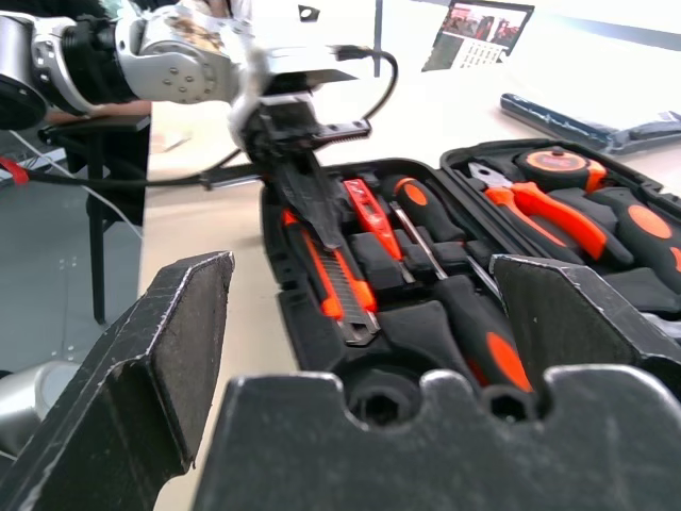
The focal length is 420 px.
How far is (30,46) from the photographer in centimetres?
29.6

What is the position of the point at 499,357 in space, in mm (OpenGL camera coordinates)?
(75, -48, -193)

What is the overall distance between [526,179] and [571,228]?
76 millimetres

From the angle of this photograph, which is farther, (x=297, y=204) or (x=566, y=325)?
(x=297, y=204)

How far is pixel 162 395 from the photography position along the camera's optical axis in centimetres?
6.1

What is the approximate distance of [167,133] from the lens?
0.488m

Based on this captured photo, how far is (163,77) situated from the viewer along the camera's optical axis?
30.6 cm

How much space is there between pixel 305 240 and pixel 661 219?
0.231 meters

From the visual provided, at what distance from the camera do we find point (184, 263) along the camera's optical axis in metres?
0.083

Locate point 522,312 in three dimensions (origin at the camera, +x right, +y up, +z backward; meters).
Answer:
(0.040, -0.013, -0.090)

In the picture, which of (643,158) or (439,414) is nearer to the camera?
(439,414)

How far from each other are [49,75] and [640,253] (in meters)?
0.412

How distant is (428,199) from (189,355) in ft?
0.835

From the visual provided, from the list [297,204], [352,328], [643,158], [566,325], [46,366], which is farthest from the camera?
[643,158]

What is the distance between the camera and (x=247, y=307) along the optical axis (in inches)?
10.23

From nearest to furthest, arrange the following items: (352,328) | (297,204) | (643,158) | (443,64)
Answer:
1. (352,328)
2. (297,204)
3. (643,158)
4. (443,64)

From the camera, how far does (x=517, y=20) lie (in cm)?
85.4

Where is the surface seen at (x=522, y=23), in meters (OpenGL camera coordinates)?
(0.374, 0.462, -0.843)

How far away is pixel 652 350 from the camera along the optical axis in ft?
0.189

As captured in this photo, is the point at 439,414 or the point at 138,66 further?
the point at 138,66

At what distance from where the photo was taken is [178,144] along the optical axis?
1.530 ft

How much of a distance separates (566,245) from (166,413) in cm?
26.7

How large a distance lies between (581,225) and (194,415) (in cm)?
27.4
